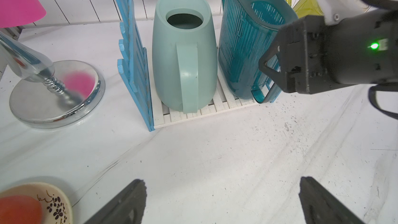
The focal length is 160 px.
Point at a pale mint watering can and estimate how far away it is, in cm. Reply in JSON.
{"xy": [183, 49], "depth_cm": 21.2}
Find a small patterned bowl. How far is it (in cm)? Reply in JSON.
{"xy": [57, 199], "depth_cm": 23.3}
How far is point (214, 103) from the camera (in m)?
0.345
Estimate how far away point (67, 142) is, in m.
0.284
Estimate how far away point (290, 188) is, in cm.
30.0
